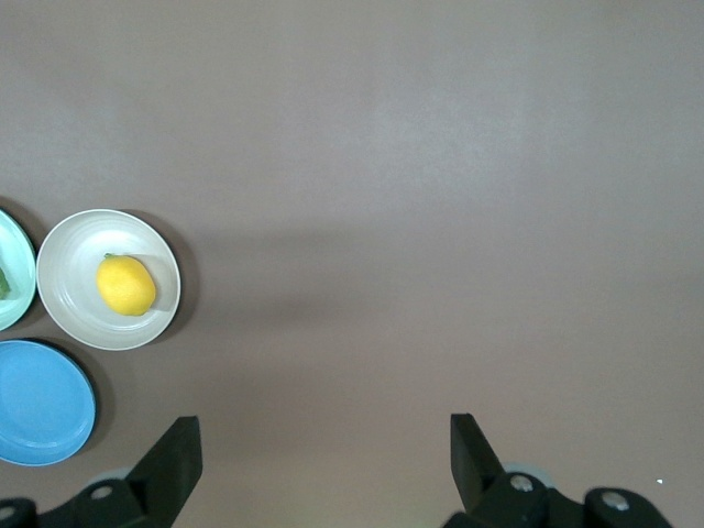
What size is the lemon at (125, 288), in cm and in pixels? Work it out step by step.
True size ~ 7.8 cm
Edges: (125, 255), (125, 315)
Apparent size = 315 - 255 = 60 px
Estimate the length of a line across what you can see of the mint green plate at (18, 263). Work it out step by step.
True size ~ 13.3 cm
Edges: (18, 224), (18, 319)
Apparent size = 319 - 224 = 95 px
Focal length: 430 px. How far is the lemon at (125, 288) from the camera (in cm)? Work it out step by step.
Distance = focal length * true size / apparent size = 430 * 7.8 / 60 = 55.9 cm
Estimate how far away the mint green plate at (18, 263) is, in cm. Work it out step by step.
Distance = focal length * true size / apparent size = 430 * 13.3 / 95 = 60.2 cm
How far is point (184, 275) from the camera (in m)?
0.596
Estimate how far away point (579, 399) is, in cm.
62.0
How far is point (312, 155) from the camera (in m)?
0.561
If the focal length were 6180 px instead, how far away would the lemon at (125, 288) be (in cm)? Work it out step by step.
Distance = focal length * true size / apparent size = 6180 * 7.8 / 60 = 803.4 cm
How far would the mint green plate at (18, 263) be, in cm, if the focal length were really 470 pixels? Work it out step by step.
Distance = focal length * true size / apparent size = 470 * 13.3 / 95 = 65.8 cm
